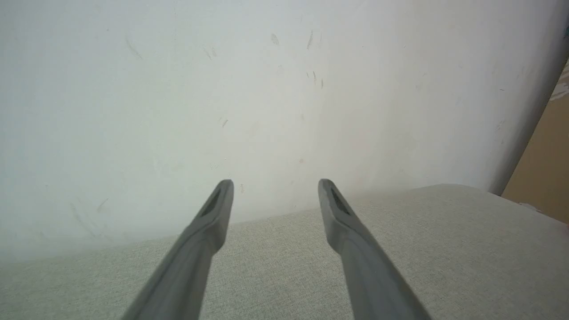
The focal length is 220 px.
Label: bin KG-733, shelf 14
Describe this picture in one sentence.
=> Two grey gripper fingers reach out over a plain greyish-beige surface in front of a scuffed white wall, with part of a brown, cardboard-like object at the right edge.
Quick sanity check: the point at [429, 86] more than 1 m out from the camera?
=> No
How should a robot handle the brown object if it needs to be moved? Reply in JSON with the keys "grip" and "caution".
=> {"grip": "hold it by an edge with light, even pressure", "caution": "it looks like cardboard, so avoid squeezing hard enough to crush or tear it"}
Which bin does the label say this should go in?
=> KG-733
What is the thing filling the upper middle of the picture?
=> A white wall with scuff marks
